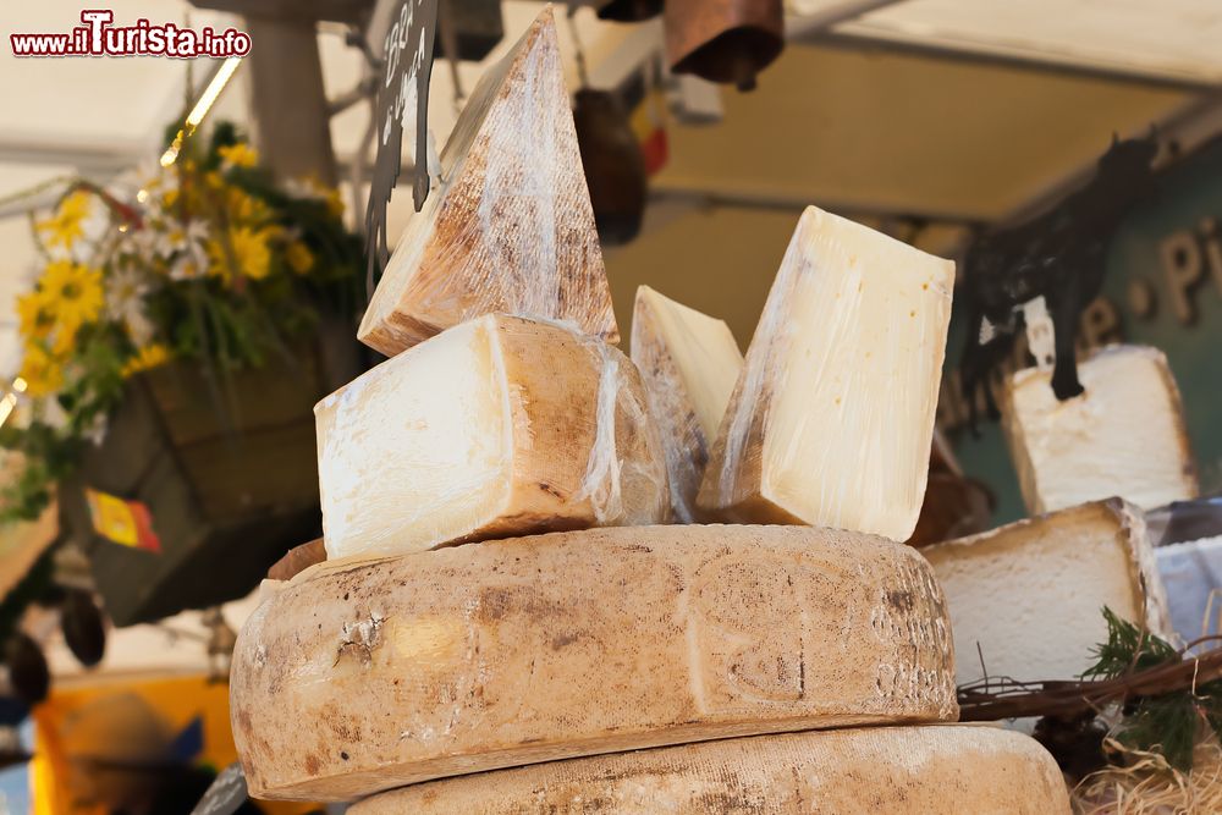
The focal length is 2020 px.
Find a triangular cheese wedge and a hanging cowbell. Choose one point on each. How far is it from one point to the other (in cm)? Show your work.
Triangular cheese wedge: pixel (836, 387), depth: about 93.1 cm
Hanging cowbell: pixel (611, 165), depth: about 157.9 cm
Offset across the image: about 20.7 cm
Depth offset = 157.9 - 93.1 = 64.8 cm
Total distance = sqrt(offset across the image^2 + depth offset^2) = sqrt(20.7^2 + 64.8^2) = 68.0 cm
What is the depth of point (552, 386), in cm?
85.8
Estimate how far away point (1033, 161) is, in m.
1.91
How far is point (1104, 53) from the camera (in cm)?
195.0
